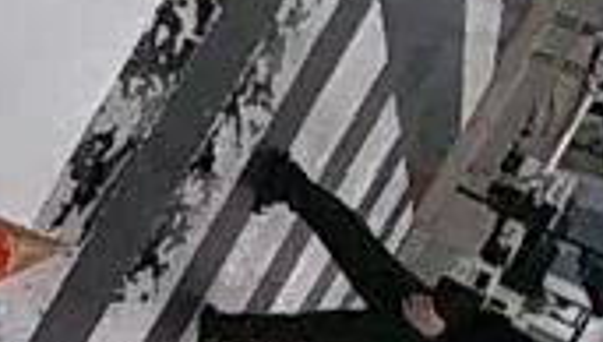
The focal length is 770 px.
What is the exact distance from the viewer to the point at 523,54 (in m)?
6.840

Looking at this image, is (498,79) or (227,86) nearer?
(227,86)

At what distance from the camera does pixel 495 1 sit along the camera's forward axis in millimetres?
5509

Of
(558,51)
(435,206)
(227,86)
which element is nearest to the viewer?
(227,86)

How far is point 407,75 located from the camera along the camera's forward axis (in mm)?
4396

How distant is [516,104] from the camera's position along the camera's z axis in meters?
8.152

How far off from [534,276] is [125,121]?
28.258 feet

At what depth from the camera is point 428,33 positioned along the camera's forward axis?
4400mm

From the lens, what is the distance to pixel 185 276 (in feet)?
9.280

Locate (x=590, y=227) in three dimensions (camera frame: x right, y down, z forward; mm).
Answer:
(4914, 1039, 14337)

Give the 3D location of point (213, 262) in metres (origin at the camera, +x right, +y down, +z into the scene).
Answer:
(-0.357, 0.368, 3.039)

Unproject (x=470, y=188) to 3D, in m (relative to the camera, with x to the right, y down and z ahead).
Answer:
(1.395, 0.172, 6.891)

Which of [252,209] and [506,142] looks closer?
[252,209]

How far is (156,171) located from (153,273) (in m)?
0.453

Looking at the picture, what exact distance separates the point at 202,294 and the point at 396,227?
3160 mm

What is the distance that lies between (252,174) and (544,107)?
7955mm

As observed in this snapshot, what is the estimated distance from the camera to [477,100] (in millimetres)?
6630

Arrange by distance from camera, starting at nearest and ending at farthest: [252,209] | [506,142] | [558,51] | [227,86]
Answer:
[227,86], [252,209], [558,51], [506,142]

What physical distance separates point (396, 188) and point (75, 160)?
3.690m

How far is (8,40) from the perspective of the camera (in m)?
0.490

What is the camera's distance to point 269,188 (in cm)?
319.8

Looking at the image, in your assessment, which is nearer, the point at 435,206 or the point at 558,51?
the point at 435,206

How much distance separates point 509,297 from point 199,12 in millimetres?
8289
